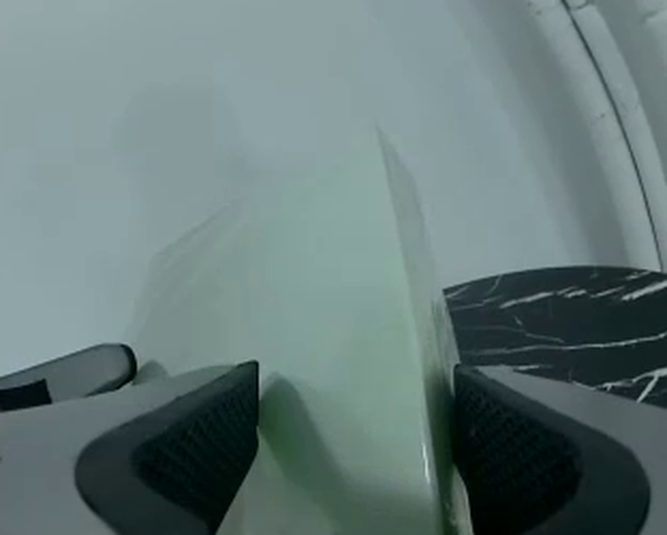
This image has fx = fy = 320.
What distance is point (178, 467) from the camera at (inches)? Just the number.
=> 2.5
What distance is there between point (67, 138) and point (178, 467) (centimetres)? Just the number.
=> 72.7
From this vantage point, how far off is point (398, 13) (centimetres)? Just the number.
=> 62.7
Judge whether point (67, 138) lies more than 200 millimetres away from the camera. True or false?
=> true
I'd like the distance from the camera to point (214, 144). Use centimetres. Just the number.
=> 58.5
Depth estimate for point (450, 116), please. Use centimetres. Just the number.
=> 67.9
